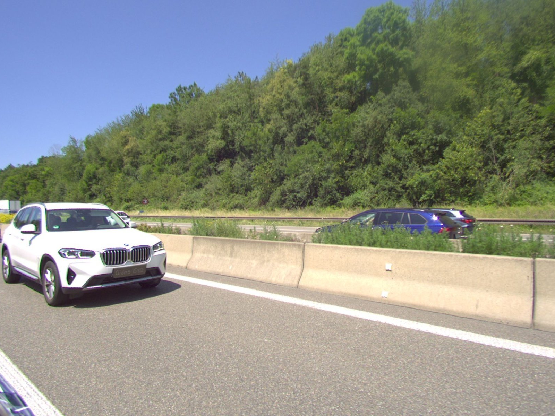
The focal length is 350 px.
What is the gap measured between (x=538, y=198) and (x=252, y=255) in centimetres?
2694

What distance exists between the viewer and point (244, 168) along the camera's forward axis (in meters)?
55.7

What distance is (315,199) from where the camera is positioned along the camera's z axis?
39.2 metres

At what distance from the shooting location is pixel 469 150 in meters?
28.7

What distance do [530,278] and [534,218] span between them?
505 cm

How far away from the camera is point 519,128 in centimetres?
3123

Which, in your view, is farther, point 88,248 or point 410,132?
point 410,132

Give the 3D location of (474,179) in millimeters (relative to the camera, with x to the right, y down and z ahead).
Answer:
(16779, -2342, 30063)

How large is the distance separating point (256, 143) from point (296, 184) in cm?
950

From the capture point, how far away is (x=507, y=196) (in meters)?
26.0

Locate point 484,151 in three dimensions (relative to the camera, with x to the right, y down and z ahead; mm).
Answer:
(18129, -4830, 30909)

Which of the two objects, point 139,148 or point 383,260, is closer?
point 383,260

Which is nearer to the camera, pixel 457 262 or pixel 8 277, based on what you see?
pixel 457 262

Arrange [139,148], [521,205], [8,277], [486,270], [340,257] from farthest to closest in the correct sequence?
[139,148], [521,205], [8,277], [340,257], [486,270]

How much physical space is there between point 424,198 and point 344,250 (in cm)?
2714

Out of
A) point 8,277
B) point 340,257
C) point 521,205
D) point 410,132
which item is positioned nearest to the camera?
point 340,257

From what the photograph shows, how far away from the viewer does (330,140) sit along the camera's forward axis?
40.5 m

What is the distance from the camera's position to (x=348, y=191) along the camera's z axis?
39281mm

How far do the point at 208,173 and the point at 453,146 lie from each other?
3934 cm

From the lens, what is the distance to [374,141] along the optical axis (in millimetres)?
36592

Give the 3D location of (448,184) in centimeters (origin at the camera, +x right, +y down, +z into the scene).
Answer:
(1432, -194, 2948)

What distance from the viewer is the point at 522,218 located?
823 centimetres

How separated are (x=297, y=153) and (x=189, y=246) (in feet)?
113
